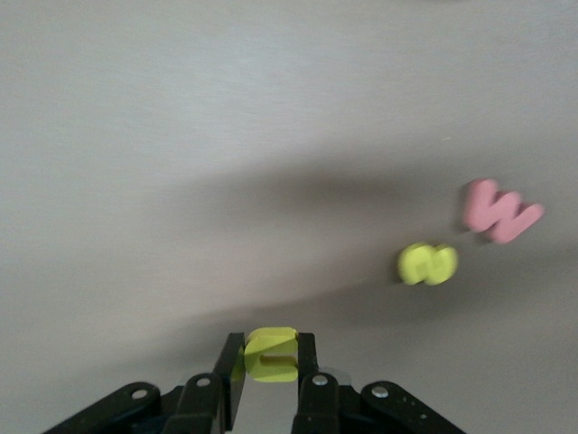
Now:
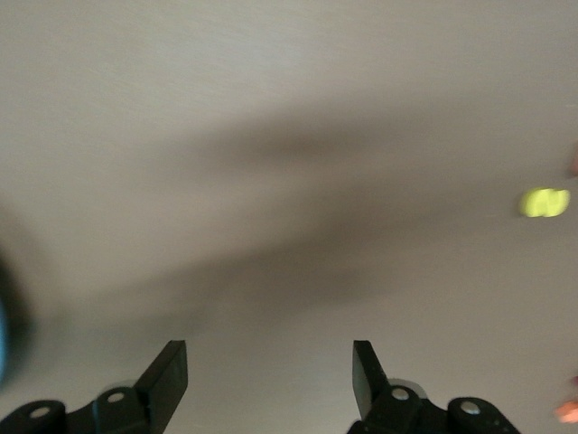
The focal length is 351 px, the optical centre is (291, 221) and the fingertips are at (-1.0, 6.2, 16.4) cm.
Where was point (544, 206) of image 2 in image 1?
[424, 270]
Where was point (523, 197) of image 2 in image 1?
[400, 256]
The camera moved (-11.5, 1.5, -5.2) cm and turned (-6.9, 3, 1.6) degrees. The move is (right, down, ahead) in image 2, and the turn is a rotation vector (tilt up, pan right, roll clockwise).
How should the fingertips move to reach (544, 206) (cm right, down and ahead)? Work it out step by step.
Match in image 1: (424, 270)
Lens distortion: small
With the camera's turn undone = (424, 270) rotated by (6.9, -3, -1.6) degrees = (403, 224)
Parallax in x = 403 - 544 = -141 px
Pixels from centre = 403 - 291 = 112 px
Depth = (focal length * move right - pixels from centre * move ahead) / parallax = (351 * (-11.5) - 112 * (-5.2)) / (-141) = (-4036.5 - (-582.4)) / (-141) = -3454.1 / (-141) = 24.5 cm
Right of the camera = (x - centre x) * depth / focal length = (544 - 291) * 24.5 / 351 = 17.7 cm
Down from the camera = (y - centre y) * depth / focal length = (206 - 221) * 24.5 / 351 = -1.0 cm
From the fingertips = (right, down, depth) - fingertips = (17.7, -1.0, 24.5) - (-1.0, 6.2, 16.4) = (18.7, -7.2, 8.1) cm
Between the fingers? no
